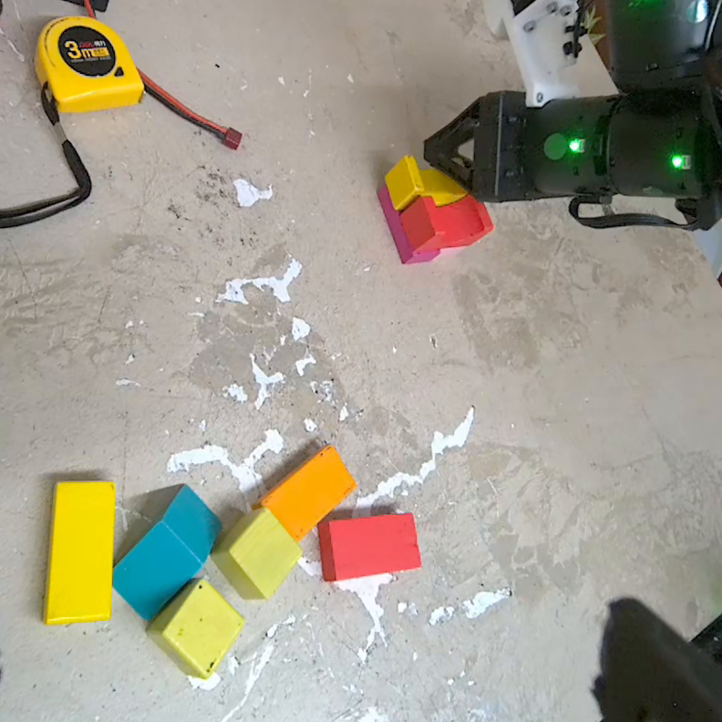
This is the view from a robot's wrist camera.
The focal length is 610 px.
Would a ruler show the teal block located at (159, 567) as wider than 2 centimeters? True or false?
true

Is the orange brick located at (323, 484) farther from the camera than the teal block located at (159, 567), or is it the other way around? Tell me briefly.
The orange brick, by depth.

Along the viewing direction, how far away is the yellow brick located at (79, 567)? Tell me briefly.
Estimated at 28.4 centimeters.

